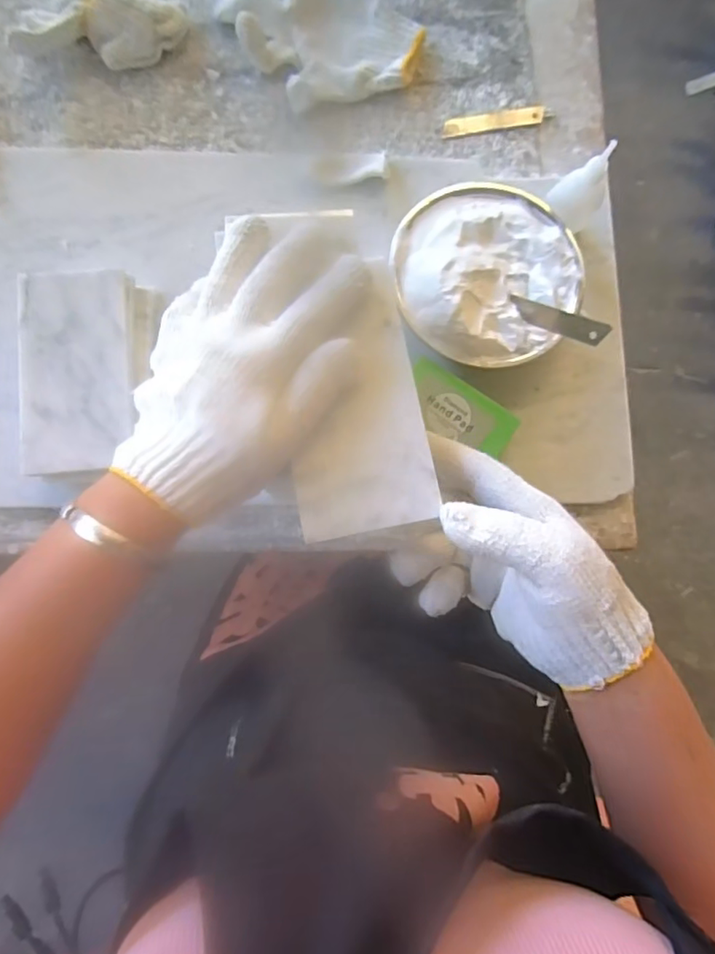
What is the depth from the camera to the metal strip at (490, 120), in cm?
49.5
